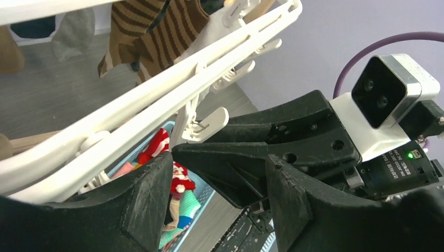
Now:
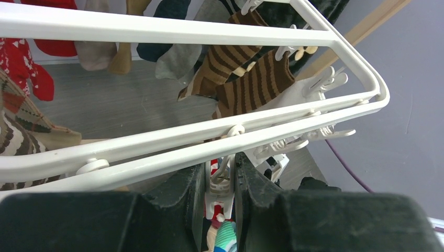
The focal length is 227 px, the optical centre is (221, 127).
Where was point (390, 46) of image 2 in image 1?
out of view
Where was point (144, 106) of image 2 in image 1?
[78, 91]
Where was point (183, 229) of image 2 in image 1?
on the gripper
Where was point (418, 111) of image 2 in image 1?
[343, 57]
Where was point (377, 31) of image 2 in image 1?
out of view
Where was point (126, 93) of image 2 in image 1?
[53, 80]
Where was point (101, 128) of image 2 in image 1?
[31, 124]
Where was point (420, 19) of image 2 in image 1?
out of view
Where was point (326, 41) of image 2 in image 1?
out of view
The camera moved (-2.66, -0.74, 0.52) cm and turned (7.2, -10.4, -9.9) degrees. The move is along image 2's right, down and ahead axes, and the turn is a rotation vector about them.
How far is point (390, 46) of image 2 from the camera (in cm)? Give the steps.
In image 1: out of view, so can't triangulate
Estimated depth ≈ 62.3 cm
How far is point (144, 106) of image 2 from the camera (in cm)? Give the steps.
In image 1: (78, 91)
Lens distortion: small
Corrected for the turn = (78, 91) rotated by (-7.2, 10.4, 9.9) degrees = (137, 103)
Parallax in x = 137 - 144 = -7 px, too small to triangulate
Estimated depth ≈ 64.7 cm
